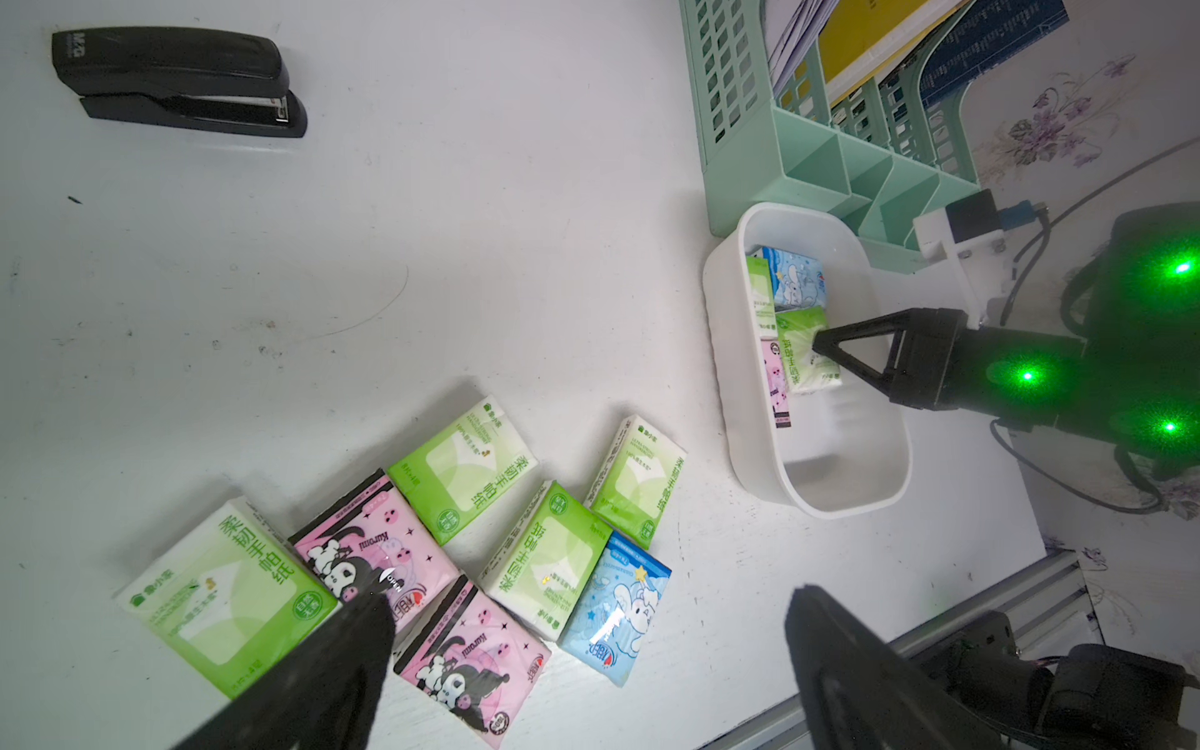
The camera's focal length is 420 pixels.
- Would the black stapler have to shift to the right or to the left to be centred horizontally in the shot?
[A] right
[B] left
- A
- If the light green pack at (472, 462) is your reference, is the blue pack at (606, 629) up or down in this image?
[A] up
[B] down
- B
- Does the blue pack at (606, 629) measure over 10 cm across?
[A] Yes
[B] No
- B
- is the box at (535, 574) less than 8 cm across
[A] No
[B] Yes
- B
- what move in the camera's directions, left/right, up/down and forward/back, gets the blue pack at (606, 629) to where the box at (535, 574) is?
[A] 4.4 cm right, 3.8 cm down, 1.1 cm back
[B] 4.4 cm left, 3.8 cm up, 1.1 cm back
[C] 4.4 cm left, 3.8 cm down, 1.1 cm back
[D] 4.4 cm right, 3.8 cm up, 1.1 cm back
- B
- quick one: in the image, would the box at (535, 574) go down or up to get to the black stapler?
[A] up
[B] down
- A
- Does the light green pack at (472, 462) exceed the width that fits between gripper fingers opened to 8 cm?
[A] No
[B] Yes
- A
